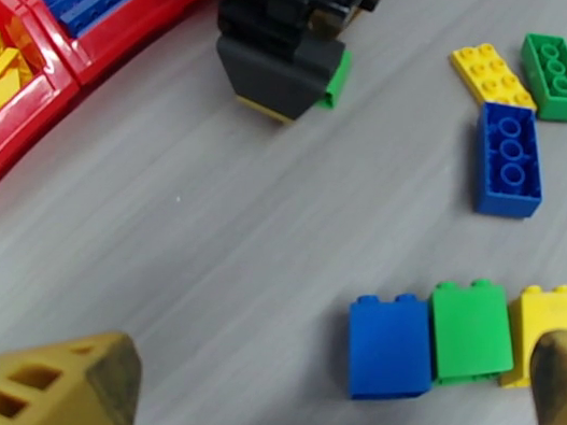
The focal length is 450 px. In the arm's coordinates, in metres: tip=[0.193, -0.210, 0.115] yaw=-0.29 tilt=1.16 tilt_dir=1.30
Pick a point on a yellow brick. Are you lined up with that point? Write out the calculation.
Yellow brick: pixel (485, 72)
Spot straight below the gripper: (336, 413)
Offset right in the image ~ 0.101 m
Offset up in the image ~ 0.196 m
Image right, in the arm's axes = (cos(yaw), sin(yaw)) = (cos(-0.29), sin(-0.29)) = (0.958, -0.286)
Image up, in the arm's axes = (-sin(yaw), cos(yaw)) = (0.286, 0.958)
Move = offset right * image right + offset up * image up = 0.101 * (0.958, -0.286) + 0.196 * (0.286, 0.958) = (0.153, 0.159) m
Target = tip + move = (0.193, -0.210) + (0.153, 0.159) = (0.346, -0.051) m
Distance to move = sqrt(0.153**2 + 0.159**2) = 0.221 m
Lined up (within 0.02 m)? 0.221 >= 0.02, so no
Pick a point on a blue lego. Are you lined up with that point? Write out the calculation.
Blue lego: pixel (390, 331)
Spot straight below the gripper: (336, 413)
Offset right in the image ~ 0.022 m
Offset up in the image ~ 0.031 m
Image right, in the arm's axes = (cos(yaw), sin(yaw)) = (cos(-0.29), sin(-0.29)) = (0.958, -0.286)
Image up, in the arm's axes = (-sin(yaw), cos(yaw)) = (0.286, 0.958)
Move = offset right * image right + offset up * image up = 0.022 * (0.958, -0.286) + 0.031 * (0.286, 0.958) = (0.030, 0.023) m
Target = tip + move = (0.193, -0.210) + (0.030, 0.023) = (0.223, -0.187) m
Distance to move = sqrt(0.030**2 + 0.023**2) = 0.038 m
Lined up (within 0.02 m)? 0.038 >= 0.02, so no
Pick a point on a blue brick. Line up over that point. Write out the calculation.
Blue brick: pixel (82, 15)
Spot straight below the gripper: (336, 413)
Offset right in the image ~ -0.195 m
Offset up in the image ~ 0.255 m
Image right, in the arm's axes = (cos(yaw), sin(yaw)) = (cos(-0.29), sin(-0.29)) = (0.958, -0.286)
Image up, in the arm's axes = (-sin(yaw), cos(yaw)) = (0.286, 0.958)
Move = offset right * image right + offset up * image up = -0.195 * (0.958, -0.286) + 0.255 * (0.286, 0.958) = (-0.114, 0.300) m
Target = tip + move = (0.193, -0.210) + (-0.114, 0.300) = (0.079, 0.090) m
Distance to move = sqrt((-0.114)**2 + 0.300**2) = 0.321 m
Lined up already (within 0.02 m)? 0.321 >= 0.02, so no
